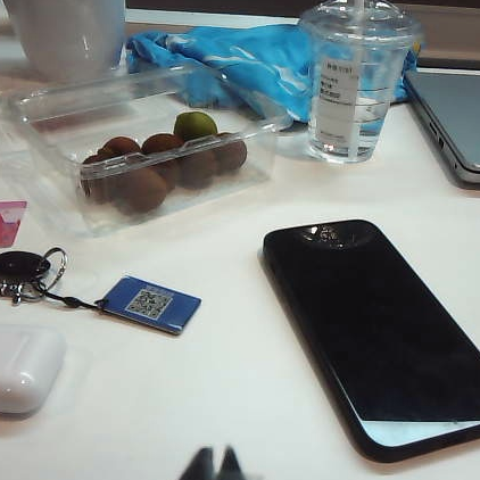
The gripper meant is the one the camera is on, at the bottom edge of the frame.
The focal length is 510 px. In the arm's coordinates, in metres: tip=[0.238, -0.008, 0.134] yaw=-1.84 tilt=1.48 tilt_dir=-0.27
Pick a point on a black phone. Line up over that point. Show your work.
Black phone: pixel (386, 332)
Spot straight below the gripper: below the image
Gap right in the image: about 0.073 m
Gap up in the image: about 0.148 m
Image right, in the arm's axes = (cos(yaw), sin(yaw)) = (cos(-1.84), sin(-1.84)) = (-0.266, -0.964)
Image up, in the arm's axes = (-sin(yaw), cos(yaw)) = (0.964, -0.266)
Move = gap right * image right + gap up * image up = 0.073 * (-0.266, -0.964) + 0.148 * (0.964, -0.266) = (0.123, -0.110) m
Goal = tip + move = (0.238, -0.008) + (0.123, -0.110) = (0.361, -0.118) m
Distance to move = sqrt(0.123^2 + (-0.110)^2) = 0.165 m
Already lined up (within 0.02 m)? 0.165 >= 0.02, so no
